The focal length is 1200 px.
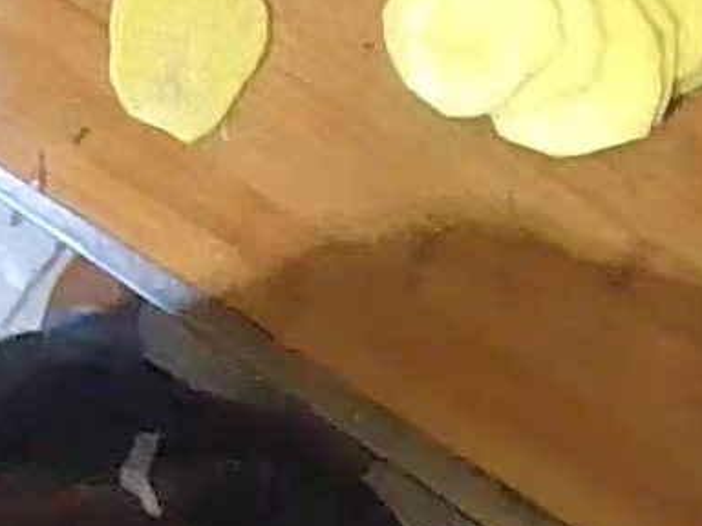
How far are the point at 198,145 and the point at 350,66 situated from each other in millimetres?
65

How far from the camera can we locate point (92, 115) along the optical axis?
44.9 centimetres

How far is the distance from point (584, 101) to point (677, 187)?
61 millimetres

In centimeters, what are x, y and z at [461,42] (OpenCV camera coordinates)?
(4.2, -8.3, 44.7)

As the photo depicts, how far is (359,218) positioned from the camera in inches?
18.13

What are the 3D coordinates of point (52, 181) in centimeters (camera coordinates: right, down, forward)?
(-11.2, -3.1, 44.9)

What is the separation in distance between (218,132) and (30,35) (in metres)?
0.079

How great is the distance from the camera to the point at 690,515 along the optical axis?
48.1cm

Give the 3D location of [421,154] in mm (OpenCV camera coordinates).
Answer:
(27, -42, 459)

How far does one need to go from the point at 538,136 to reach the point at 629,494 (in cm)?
14.7

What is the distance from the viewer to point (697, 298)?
1.560ft

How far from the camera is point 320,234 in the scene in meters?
0.461

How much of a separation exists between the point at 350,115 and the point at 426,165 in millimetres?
35

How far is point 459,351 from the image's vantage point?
0.473 meters

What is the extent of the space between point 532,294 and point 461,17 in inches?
4.43

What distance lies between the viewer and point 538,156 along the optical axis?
463 mm

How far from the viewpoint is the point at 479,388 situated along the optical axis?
0.476 m

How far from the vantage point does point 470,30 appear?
0.446 m
